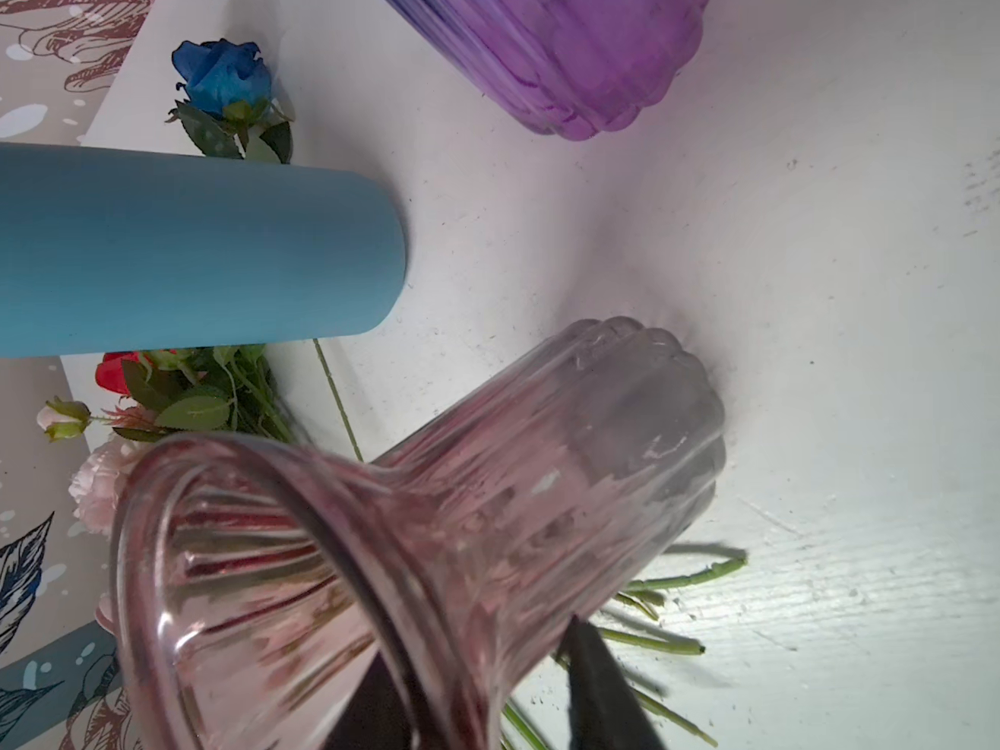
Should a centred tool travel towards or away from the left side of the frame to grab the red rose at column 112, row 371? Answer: towards
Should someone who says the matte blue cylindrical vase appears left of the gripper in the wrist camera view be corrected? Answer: no
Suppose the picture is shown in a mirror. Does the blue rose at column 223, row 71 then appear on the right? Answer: yes
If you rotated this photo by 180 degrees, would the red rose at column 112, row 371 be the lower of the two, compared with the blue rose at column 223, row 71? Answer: no
